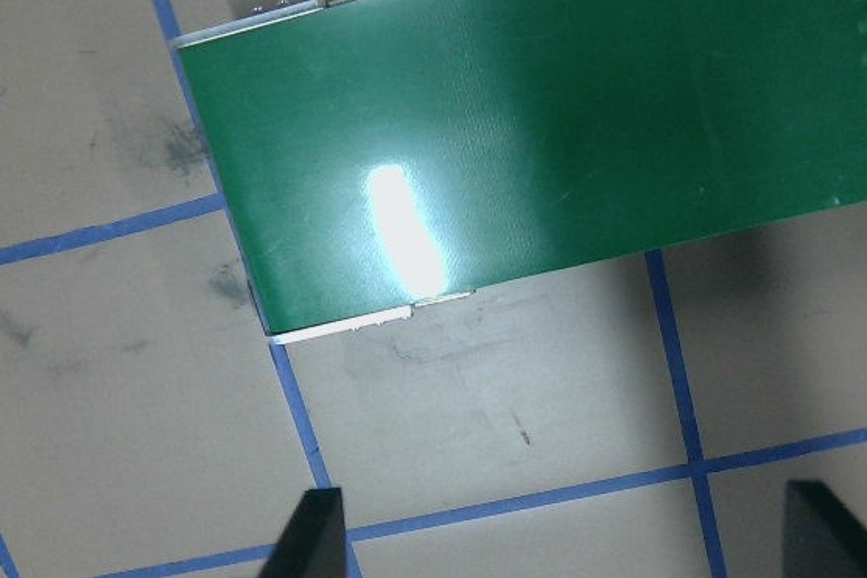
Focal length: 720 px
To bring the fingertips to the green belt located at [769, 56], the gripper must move eleven centimetres to the right, thirteen centimetres up and nineteen centimetres forward.
